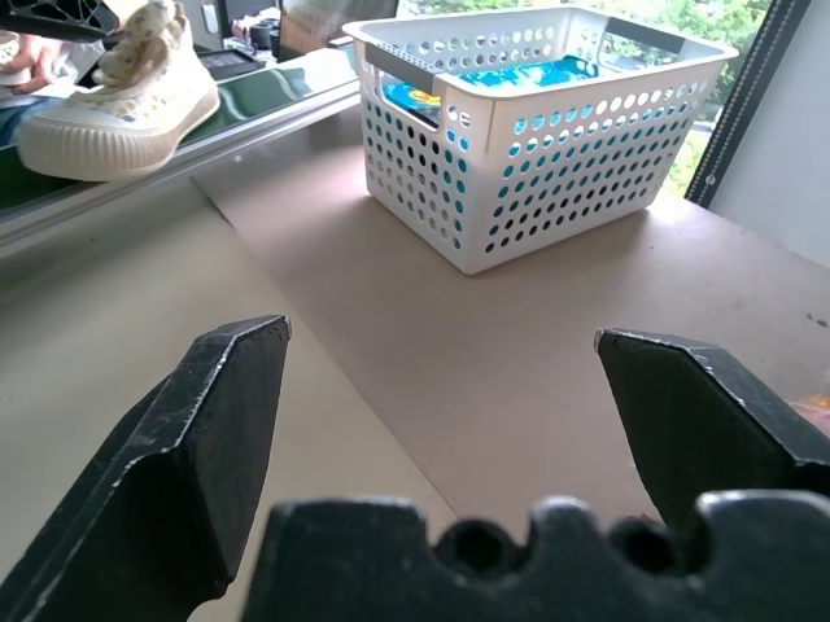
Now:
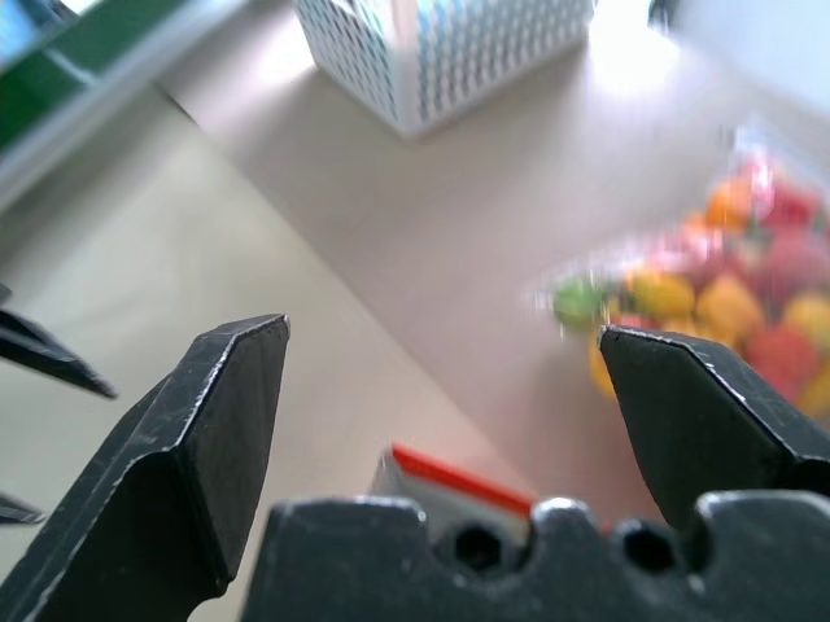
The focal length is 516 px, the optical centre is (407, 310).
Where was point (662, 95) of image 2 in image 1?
[739, 263]
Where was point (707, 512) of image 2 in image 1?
on the gripper
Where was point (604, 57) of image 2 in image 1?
[670, 224]
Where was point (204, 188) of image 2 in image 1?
[227, 293]
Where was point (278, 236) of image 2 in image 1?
[307, 355]
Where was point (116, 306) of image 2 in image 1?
[79, 412]
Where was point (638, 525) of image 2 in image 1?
on the gripper
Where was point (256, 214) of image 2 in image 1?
hidden
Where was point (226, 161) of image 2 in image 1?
[258, 269]
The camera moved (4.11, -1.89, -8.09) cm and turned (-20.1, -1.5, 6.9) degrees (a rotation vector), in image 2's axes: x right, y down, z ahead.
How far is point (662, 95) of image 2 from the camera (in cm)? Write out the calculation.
Same point in image 1: (739, 263)
Lens distortion: small
With the camera's turn undone = (739, 263) rotated by (20.1, 1.5, -6.9) degrees = (779, 15)
Disparity in x = 779 - 662 = 117 px
Pixels from centre = 779 - 407 = 372 px
Depth = (focal length * move right - pixels from centre * move ahead) / disparity = (516 * 4.11 - 372 * (-8.09)) / 117 = (2120.76 - (-3009.48)) / 117 = 5130.24 / 117 = 43.8 cm
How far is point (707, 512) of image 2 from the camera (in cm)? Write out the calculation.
Same point in image 1: it moves with the camera, so can't triangulate
Depth by eye ≈ 5.1 cm
